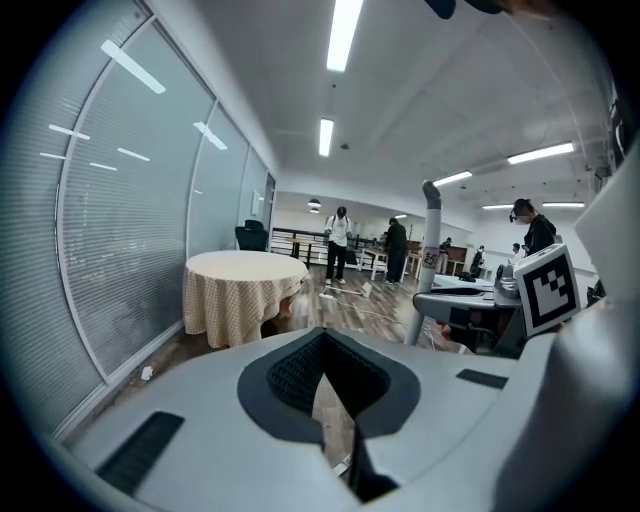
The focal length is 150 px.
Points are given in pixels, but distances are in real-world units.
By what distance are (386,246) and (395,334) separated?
2.602m

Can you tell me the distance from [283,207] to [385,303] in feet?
14.788

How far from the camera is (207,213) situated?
1431mm

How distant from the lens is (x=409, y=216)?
4.735 m

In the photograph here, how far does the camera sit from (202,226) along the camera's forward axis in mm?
1388

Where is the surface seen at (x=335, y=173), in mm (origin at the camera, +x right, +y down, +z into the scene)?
(392, -2403, 4133)

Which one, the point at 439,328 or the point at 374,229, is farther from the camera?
the point at 374,229

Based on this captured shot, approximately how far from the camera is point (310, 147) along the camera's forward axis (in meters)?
3.577

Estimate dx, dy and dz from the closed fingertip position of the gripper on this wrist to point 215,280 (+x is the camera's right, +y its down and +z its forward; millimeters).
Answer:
(-612, 92, 639)

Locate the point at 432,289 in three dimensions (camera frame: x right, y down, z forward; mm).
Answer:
(156, 49, 185)

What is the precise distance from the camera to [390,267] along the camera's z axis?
12.022 feet

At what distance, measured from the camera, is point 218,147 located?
1.318 meters

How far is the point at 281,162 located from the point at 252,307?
14.630 feet

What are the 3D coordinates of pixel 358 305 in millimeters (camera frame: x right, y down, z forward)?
(575, 803, 2295)

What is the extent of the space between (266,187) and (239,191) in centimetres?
151.5

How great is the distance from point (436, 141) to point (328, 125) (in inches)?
101.66

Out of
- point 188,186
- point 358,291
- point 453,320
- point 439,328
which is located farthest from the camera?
point 358,291

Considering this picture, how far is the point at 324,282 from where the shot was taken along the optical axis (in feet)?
10.541

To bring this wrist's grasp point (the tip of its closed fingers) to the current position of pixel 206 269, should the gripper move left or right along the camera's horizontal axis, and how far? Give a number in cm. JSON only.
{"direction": "left", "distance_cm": 76.5}

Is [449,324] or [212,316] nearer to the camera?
[449,324]

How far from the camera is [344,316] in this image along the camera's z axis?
1931mm

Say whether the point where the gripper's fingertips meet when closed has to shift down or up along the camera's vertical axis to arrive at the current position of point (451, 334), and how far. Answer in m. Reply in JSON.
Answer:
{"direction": "down", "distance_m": 0.055}

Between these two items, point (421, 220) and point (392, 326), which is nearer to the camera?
point (392, 326)

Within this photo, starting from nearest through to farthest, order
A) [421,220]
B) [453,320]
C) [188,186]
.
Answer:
[453,320]
[188,186]
[421,220]

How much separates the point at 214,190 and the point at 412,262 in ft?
17.868

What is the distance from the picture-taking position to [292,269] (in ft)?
3.807

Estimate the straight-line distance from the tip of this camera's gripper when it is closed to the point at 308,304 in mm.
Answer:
2159
